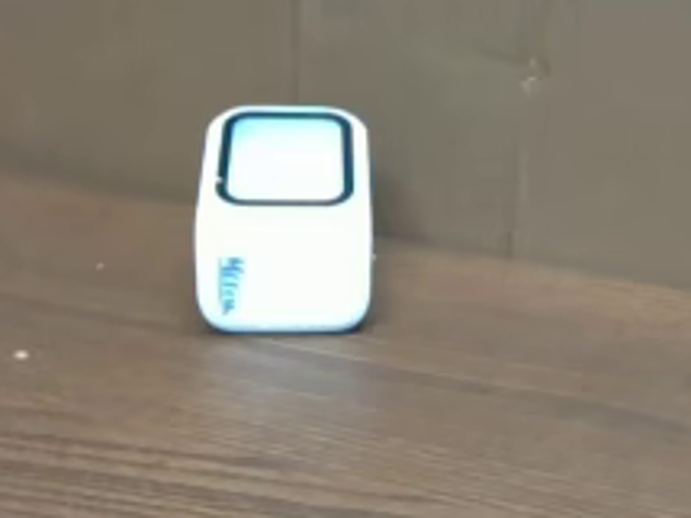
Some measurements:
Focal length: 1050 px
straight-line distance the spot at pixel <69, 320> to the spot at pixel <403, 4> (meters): 0.26
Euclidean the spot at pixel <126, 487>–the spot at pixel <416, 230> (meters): 0.30
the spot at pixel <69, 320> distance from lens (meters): 0.57
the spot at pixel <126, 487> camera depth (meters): 0.43
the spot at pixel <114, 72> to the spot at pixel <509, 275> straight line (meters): 0.31
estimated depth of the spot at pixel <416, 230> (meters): 0.68
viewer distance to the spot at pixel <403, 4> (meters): 0.63
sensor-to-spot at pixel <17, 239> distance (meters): 0.67
